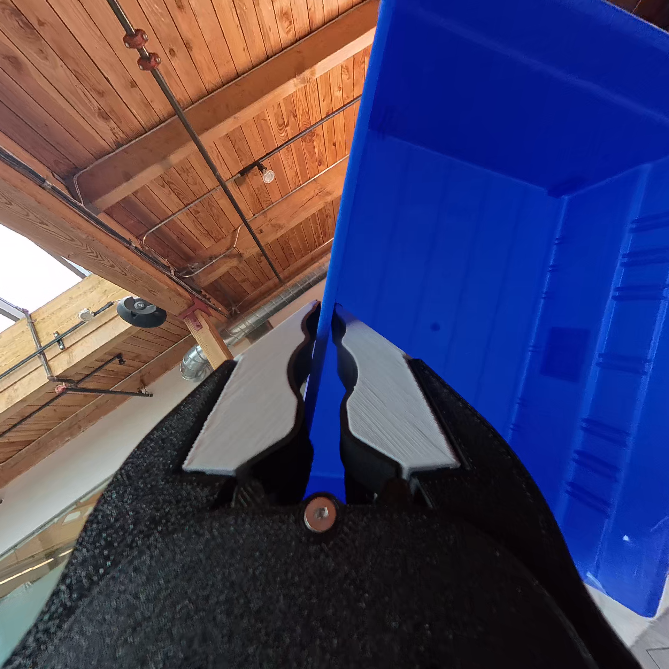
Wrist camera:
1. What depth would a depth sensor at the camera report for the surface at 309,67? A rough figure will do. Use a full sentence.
Looking through the camera, the surface at 309,67 is about 2.0 meters away.
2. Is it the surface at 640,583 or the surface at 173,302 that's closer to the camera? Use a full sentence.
Depth-wise, of the surface at 640,583 and the surface at 173,302, the nearer is the surface at 640,583.
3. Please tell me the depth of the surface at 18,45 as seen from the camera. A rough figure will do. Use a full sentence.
From the lens, the surface at 18,45 is about 1.4 meters away.
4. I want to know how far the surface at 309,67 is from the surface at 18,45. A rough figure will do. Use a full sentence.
The straight-line distance between the surface at 309,67 and the surface at 18,45 is 1.6 meters.
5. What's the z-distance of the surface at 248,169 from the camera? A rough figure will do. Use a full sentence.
In this image, the depth of the surface at 248,169 is roughly 2.6 meters.
